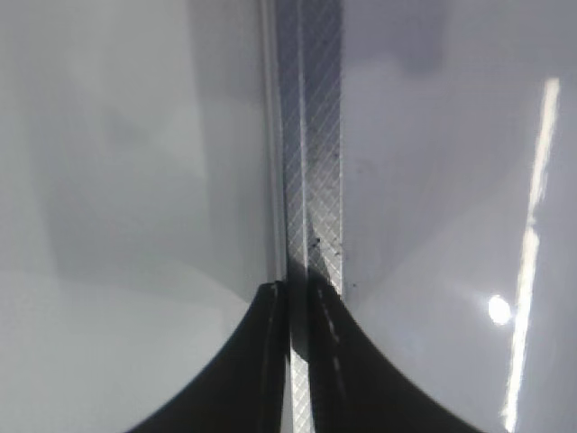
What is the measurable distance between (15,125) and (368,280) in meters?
0.091

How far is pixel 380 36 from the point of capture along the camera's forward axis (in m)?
0.100

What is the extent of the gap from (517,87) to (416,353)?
0.251ft

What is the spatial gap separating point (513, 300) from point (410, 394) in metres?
0.076

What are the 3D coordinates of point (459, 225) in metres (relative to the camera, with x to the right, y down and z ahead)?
(0.045, 0.006, 0.119)

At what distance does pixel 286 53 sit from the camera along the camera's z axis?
99mm

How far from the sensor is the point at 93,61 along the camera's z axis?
93 millimetres

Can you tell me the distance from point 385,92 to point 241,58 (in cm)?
3.4

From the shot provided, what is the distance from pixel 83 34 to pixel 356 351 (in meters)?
0.083

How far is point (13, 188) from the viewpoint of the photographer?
0.099m

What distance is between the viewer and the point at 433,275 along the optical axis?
4.83 inches

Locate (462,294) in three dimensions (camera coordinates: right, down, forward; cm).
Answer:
(4.9, 2.6, 12.6)

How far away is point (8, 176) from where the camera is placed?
0.321 ft

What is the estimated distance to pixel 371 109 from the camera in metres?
0.105

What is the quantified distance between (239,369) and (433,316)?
0.069 m

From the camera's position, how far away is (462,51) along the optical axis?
4.04 inches

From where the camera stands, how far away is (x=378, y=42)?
101mm

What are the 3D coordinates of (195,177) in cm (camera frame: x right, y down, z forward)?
(-2.3, -0.6, 10.5)
